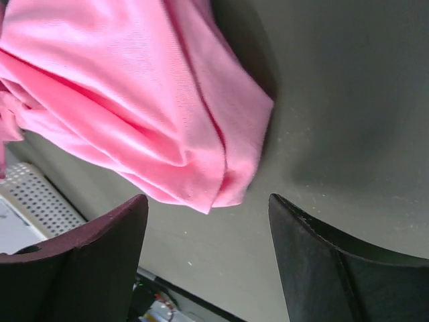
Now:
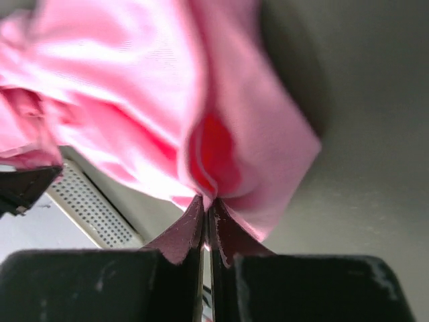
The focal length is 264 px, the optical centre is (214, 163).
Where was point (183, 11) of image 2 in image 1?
out of view
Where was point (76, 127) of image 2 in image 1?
[41, 112]
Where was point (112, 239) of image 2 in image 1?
hidden
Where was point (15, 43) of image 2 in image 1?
out of view
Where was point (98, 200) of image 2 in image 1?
[60, 205]
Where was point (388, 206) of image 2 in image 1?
[316, 143]
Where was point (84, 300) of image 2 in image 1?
on the gripper
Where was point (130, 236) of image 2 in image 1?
hidden
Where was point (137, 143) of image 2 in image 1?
[101, 115]
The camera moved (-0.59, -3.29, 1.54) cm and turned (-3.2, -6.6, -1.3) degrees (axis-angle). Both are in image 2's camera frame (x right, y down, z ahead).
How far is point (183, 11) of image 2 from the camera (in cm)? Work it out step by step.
Same point in image 1: out of view, so can't triangulate
Depth ≈ 10.3 cm
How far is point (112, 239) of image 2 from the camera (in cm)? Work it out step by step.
Same point in image 1: hidden, so can't triangulate
Depth ≈ 61.8 cm
